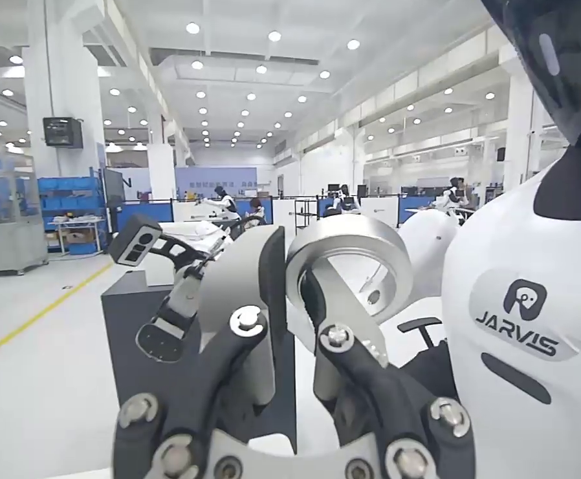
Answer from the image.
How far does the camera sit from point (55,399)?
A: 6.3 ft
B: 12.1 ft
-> A: 6.3 ft
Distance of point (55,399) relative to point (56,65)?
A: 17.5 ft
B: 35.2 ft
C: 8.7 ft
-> A: 17.5 ft
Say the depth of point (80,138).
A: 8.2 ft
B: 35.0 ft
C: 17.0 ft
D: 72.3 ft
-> C: 17.0 ft
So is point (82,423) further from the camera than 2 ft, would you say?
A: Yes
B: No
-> A: Yes
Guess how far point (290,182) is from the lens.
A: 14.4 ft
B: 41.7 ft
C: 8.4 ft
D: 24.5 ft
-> D: 24.5 ft
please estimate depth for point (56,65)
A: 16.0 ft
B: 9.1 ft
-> A: 16.0 ft
